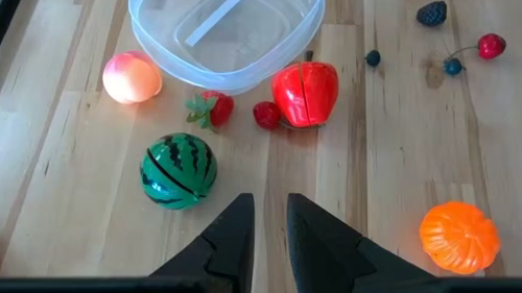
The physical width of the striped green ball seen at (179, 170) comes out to 0.058 metres.
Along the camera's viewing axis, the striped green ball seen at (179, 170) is 0.250 metres out.
